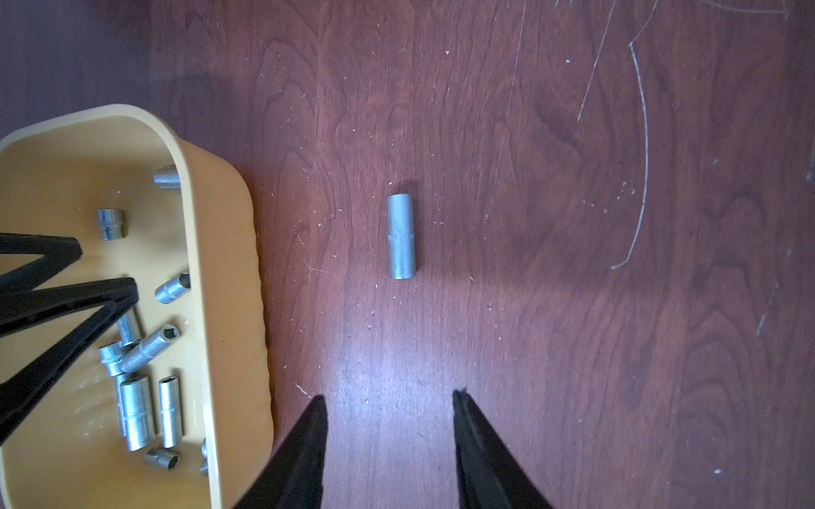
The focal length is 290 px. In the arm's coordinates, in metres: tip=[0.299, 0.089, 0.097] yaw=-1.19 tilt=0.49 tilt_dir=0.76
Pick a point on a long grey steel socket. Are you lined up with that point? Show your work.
Long grey steel socket: at (400, 236)
Spot straight below the gripper: (425, 335)
Error right in the picture ≈ -0.014 m
Error up in the picture ≈ 0.057 m
Picture right, in the arm's axes = (cos(yaw), sin(yaw)) = (cos(-1.19), sin(-1.19)) = (0.372, -0.928)
Picture up, in the arm's axes = (-sin(yaw), cos(yaw)) = (0.928, 0.372)
Move = error right × picture right + error up × picture up = -0.014 × (0.372, -0.928) + 0.057 × (0.928, 0.372) = (0.048, 0.034) m
Target = tip + move = (0.299, 0.089) + (0.048, 0.034) = (0.347, 0.123) m
Length of the move = √(0.048² + 0.034²) = 0.059 m
Lined up (within 0.02 m)? 0.059 ≥ 0.02, so no
